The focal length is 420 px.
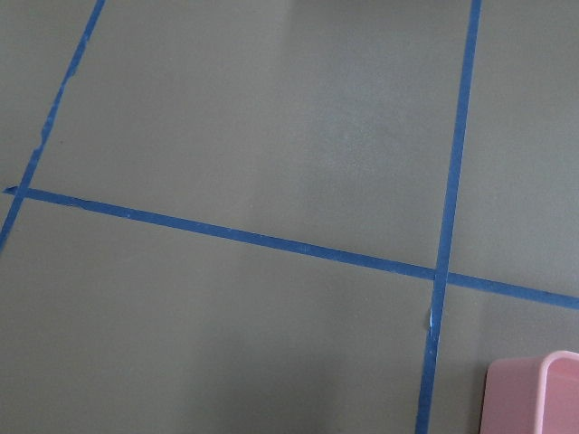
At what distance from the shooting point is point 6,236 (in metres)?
0.389

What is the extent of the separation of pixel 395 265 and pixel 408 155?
0.343 feet

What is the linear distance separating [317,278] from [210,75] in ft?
0.755

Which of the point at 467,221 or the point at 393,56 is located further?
the point at 393,56

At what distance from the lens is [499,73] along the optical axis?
405 mm

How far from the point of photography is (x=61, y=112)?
0.422 m

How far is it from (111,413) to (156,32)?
0.369 meters

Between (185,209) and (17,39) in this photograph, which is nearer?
(185,209)

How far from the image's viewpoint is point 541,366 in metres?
0.244

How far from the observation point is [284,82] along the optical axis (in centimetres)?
41.6

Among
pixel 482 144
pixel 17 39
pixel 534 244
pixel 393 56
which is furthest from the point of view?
pixel 17 39

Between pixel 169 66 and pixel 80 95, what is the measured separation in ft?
0.310

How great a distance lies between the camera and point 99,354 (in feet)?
1.157

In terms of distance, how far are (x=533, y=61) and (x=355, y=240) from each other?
252mm

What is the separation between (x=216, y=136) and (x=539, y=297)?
12.58 inches

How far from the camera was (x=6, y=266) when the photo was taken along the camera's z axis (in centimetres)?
38.1

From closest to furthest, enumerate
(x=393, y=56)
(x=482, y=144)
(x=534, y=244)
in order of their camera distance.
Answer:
1. (x=534, y=244)
2. (x=482, y=144)
3. (x=393, y=56)

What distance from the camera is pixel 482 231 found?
36.6 cm

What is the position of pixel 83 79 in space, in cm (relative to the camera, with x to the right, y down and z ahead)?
(-21.3, -14.1, 43.1)

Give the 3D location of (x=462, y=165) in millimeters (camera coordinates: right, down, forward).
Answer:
(157, -46, 382)

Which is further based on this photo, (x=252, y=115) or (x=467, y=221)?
(x=252, y=115)

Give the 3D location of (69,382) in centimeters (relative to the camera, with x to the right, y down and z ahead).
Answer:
(-18.5, 14.0, 34.8)

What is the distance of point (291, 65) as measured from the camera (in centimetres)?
42.1
